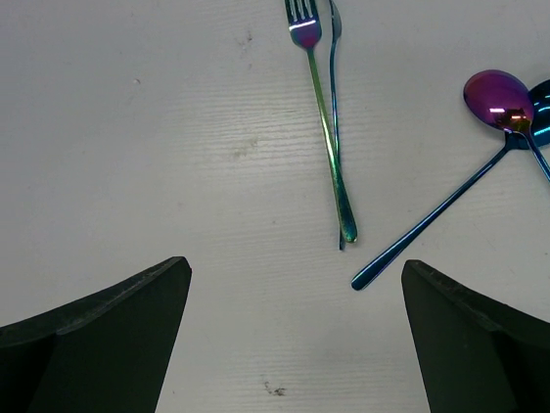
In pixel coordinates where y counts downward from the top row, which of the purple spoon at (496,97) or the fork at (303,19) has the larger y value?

the purple spoon

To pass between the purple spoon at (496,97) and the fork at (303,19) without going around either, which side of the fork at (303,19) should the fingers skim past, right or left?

right

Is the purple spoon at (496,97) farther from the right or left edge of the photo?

left

